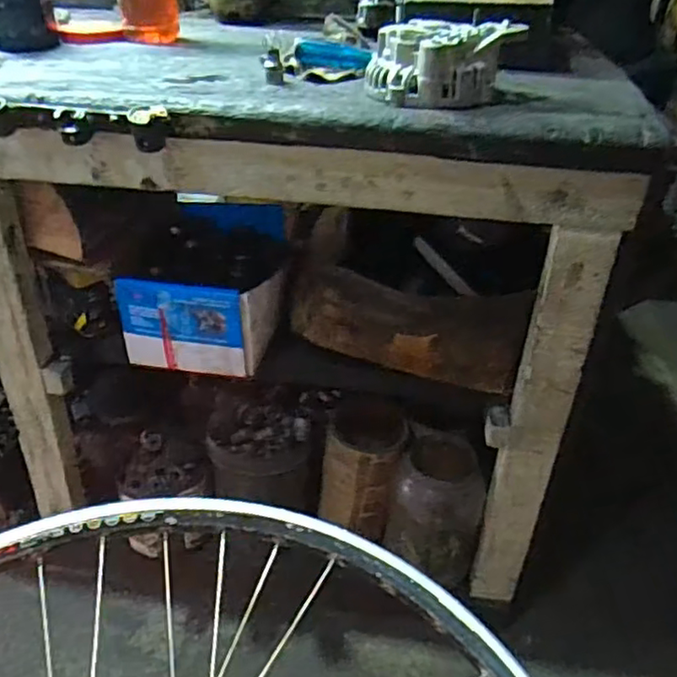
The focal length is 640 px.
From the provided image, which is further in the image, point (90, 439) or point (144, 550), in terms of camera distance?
point (90, 439)

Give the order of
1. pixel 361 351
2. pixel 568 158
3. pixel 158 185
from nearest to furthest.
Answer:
pixel 568 158 → pixel 158 185 → pixel 361 351

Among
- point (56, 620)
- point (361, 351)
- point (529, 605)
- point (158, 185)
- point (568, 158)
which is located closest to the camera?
point (568, 158)

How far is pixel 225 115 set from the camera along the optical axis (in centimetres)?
66.1

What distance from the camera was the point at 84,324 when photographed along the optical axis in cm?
95.4

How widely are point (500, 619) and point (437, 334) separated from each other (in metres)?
0.619

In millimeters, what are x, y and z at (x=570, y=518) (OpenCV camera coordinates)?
(420, 325, 1156)

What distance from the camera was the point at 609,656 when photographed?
109.2 centimetres

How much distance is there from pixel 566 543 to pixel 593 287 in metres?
0.618

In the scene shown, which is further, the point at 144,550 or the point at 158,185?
the point at 144,550

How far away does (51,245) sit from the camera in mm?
849

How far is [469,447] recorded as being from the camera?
0.985 m

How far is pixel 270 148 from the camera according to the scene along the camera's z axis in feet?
2.311

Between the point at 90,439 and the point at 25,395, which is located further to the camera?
the point at 90,439

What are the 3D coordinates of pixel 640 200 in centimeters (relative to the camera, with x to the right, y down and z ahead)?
(31.7, -14.5, 67.1)

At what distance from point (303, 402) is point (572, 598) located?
0.592 m

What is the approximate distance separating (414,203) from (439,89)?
118mm

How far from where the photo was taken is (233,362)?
0.912 meters

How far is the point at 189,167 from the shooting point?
72.2 centimetres

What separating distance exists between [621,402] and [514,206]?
0.778 meters

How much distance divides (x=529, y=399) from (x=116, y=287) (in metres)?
0.567

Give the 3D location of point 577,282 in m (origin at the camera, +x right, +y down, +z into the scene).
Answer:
(0.272, -0.064, 0.726)

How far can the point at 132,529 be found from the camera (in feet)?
1.654
